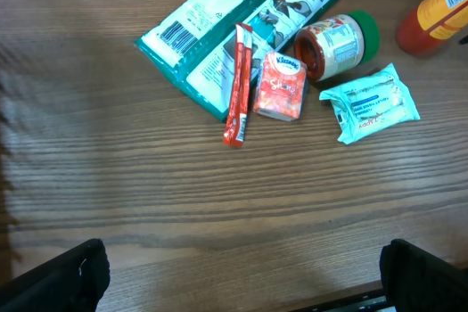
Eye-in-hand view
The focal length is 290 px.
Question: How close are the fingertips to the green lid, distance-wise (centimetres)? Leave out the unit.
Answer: 34.0

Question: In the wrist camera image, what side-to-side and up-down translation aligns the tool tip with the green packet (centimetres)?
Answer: 7.3 to the left, 3.5 up

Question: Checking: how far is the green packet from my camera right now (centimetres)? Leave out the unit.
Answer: 34.5

